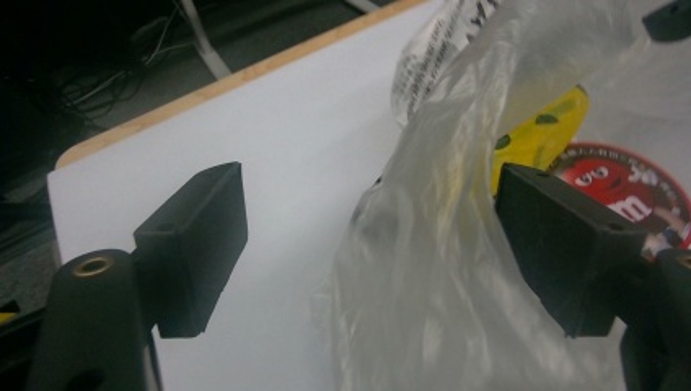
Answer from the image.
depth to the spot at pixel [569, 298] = 7.6 cm
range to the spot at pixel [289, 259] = 22.7 cm
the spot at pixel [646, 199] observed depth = 14.6 cm
